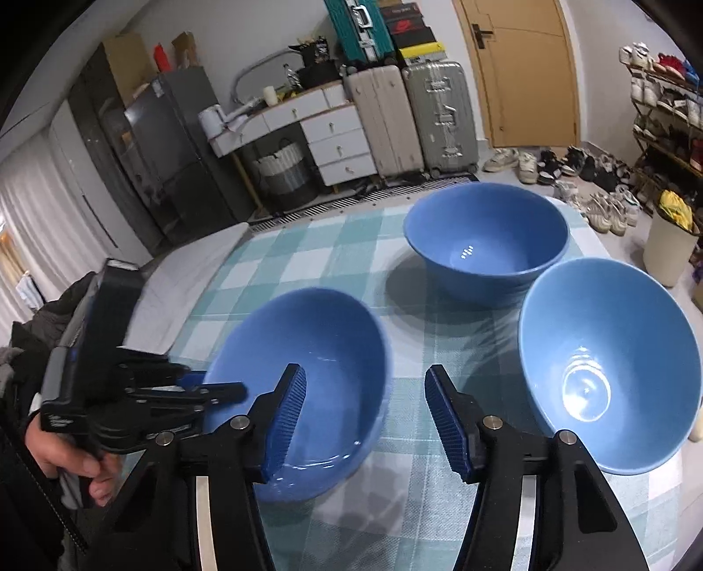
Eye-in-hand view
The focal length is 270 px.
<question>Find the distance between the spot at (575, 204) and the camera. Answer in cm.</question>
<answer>I'd say 88.2 cm.</answer>
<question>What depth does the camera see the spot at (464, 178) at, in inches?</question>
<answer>It's roughly 55.7 in from the lens.</answer>
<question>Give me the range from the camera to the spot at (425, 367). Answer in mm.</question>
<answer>Its depth is about 245 mm.</answer>
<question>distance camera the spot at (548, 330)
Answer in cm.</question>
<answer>Maybe 17.8 cm.</answer>
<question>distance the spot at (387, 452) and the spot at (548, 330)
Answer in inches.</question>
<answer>Estimated: 6.5 in.</answer>
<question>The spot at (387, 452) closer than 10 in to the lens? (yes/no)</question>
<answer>Yes</answer>
